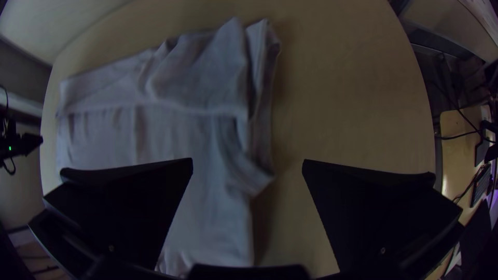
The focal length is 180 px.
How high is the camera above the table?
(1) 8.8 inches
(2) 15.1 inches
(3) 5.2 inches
1
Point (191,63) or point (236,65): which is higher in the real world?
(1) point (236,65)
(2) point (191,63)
1
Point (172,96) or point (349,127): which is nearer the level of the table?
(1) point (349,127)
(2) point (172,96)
1
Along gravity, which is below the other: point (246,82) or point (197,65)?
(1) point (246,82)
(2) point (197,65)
2
